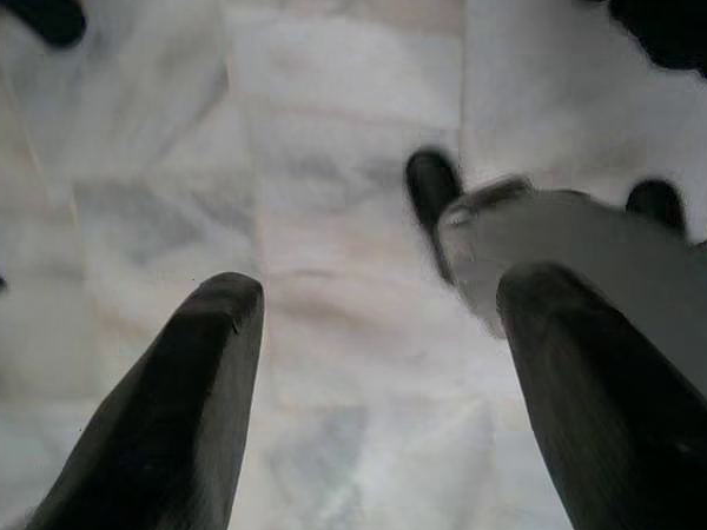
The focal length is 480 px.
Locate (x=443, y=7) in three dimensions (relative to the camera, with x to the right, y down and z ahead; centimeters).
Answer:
(11.0, -31.5, 57.5)

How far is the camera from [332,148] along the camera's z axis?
612 mm

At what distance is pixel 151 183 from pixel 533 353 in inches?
24.96

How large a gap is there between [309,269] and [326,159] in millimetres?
147

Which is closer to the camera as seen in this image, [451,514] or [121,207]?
[121,207]

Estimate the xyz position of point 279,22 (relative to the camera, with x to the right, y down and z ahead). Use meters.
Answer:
(-0.092, -0.302, 0.584)

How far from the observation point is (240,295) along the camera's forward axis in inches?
3.38

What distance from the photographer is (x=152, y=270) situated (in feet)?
2.143

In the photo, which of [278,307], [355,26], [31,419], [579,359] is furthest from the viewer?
[31,419]

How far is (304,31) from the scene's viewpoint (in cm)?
58.5

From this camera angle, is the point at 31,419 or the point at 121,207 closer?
the point at 121,207

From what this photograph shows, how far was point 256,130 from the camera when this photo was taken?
610 millimetres

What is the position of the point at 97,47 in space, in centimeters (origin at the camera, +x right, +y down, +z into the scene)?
(-32.9, -27.9, 59.8)

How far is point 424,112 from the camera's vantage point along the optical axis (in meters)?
0.600

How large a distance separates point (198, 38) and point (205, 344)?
627 mm

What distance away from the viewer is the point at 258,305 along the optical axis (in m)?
0.094

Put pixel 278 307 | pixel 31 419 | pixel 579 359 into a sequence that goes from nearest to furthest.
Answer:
1. pixel 579 359
2. pixel 278 307
3. pixel 31 419

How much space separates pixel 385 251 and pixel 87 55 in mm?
462

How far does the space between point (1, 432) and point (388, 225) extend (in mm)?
759

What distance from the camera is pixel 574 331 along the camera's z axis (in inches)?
2.88

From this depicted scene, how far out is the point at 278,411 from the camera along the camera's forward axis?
686 mm

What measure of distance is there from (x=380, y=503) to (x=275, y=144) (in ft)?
1.788

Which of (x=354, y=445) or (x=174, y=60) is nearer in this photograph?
(x=174, y=60)
